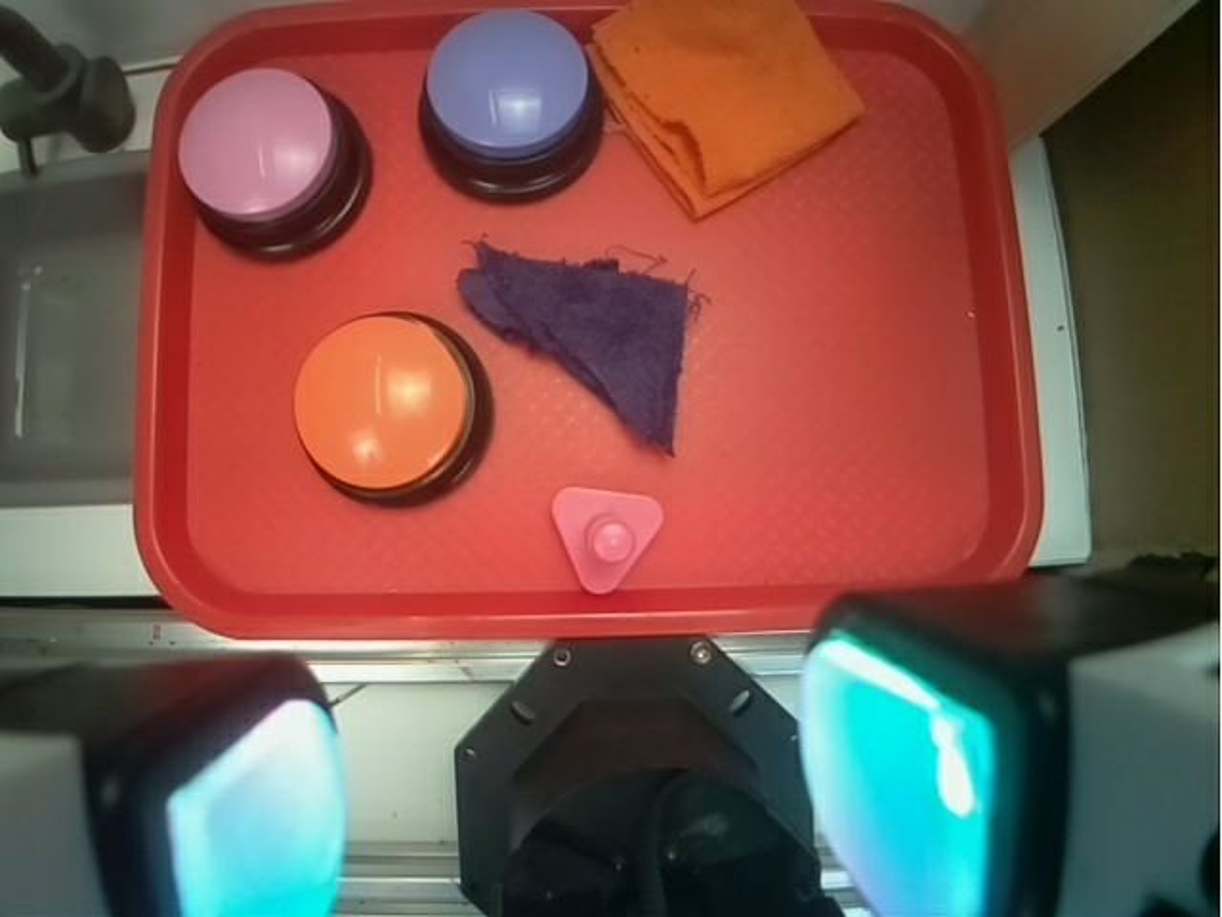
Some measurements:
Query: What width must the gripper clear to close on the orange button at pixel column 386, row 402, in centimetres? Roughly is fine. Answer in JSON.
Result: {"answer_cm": 8}
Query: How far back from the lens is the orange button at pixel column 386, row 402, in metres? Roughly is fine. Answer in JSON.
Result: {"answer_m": 0.25}
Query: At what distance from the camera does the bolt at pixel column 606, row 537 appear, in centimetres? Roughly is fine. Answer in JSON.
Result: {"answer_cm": 27}
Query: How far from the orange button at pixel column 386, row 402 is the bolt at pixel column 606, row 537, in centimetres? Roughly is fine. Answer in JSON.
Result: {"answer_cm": 11}
